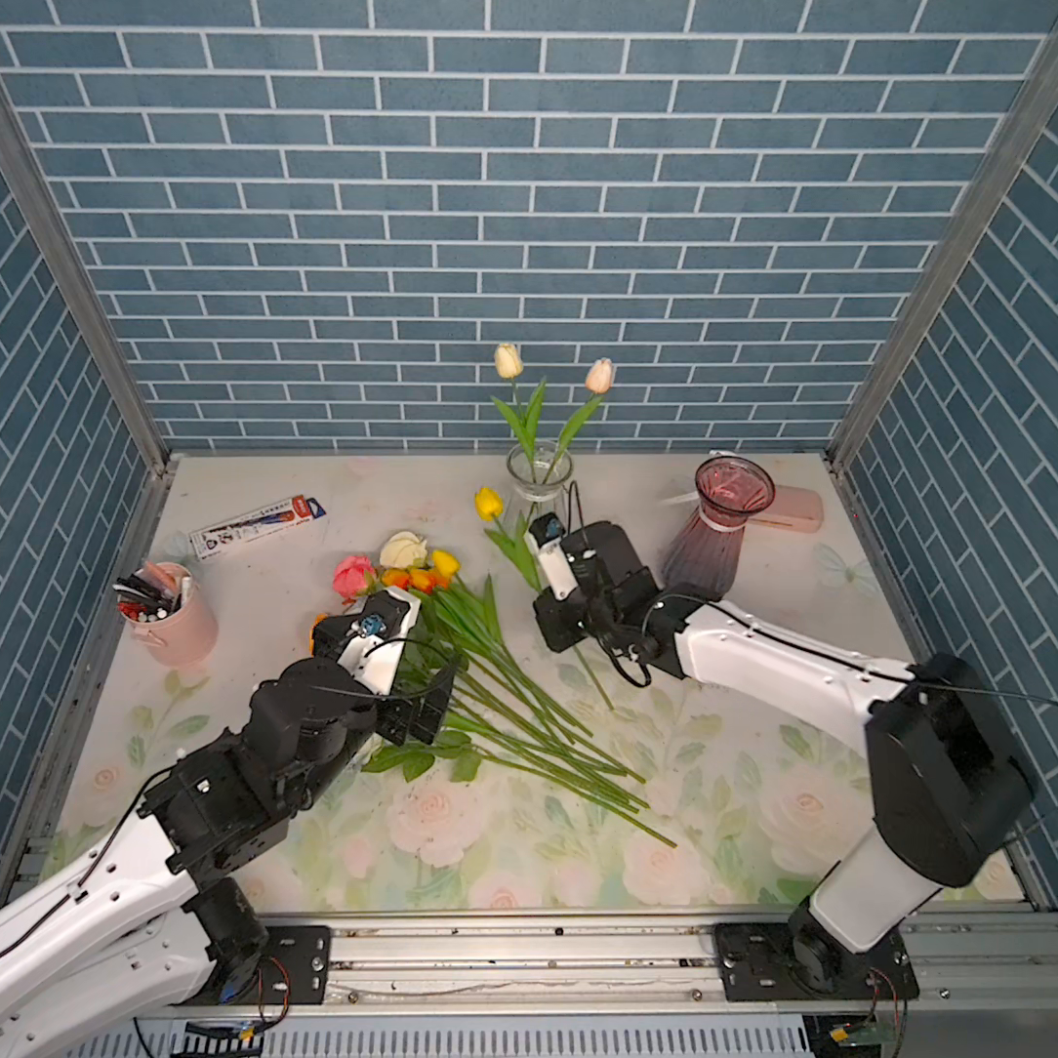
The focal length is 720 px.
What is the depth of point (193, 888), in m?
0.503
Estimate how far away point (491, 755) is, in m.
0.902
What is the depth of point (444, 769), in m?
0.887
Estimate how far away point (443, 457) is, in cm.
125.8
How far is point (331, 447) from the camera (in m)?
1.274
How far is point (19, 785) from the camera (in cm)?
90.2
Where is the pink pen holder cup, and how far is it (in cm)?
(167, 610), 89.6 cm
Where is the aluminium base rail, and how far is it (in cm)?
(291, 987), 73.6 cm
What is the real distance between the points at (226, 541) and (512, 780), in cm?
55.7
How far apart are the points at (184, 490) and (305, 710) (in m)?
0.786
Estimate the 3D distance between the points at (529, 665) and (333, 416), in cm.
54.1
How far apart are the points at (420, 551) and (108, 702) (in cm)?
46.1
